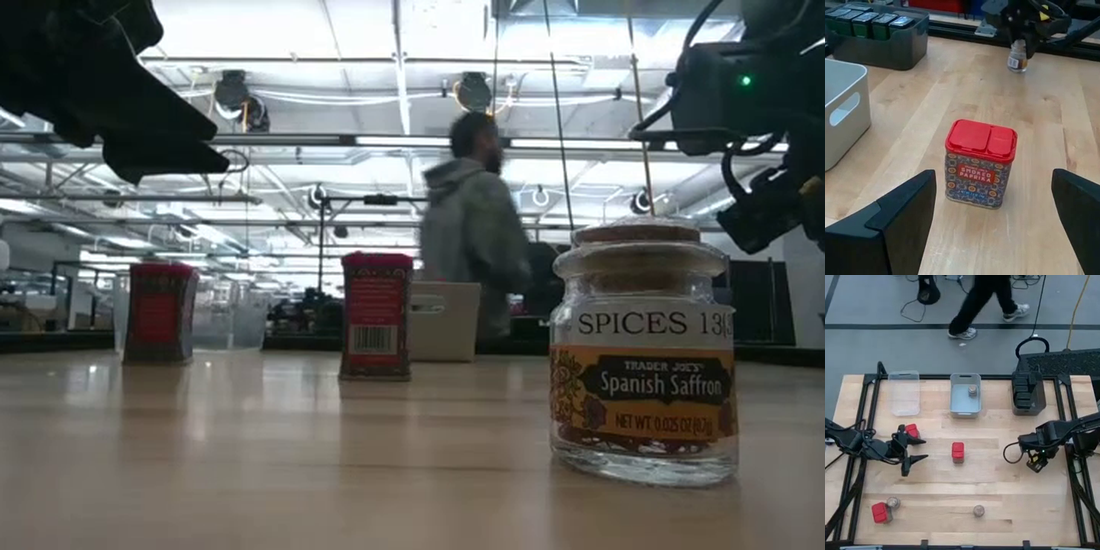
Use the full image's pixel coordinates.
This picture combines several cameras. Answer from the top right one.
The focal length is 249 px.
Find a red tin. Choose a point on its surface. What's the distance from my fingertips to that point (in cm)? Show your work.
Where the fingertips would meet: at (991, 183), depth ≈ 11.0 cm
Red tin: at (980, 162), depth ≈ 22.9 cm
Forward = object depth - fingertip depth = 22.9 - 11.0 = 11.9 cm
Right of the fingertips ≈ 0.1 cm
Down from the fingertips ≈ 0.2 cm
Straight-line distance = √(forward² + right² + down²) = √(11.9² + 0.1² + 0.2²) = 11.9 cm
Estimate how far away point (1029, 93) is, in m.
0.464
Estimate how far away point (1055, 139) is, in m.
0.367
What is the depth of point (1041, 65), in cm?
56.1
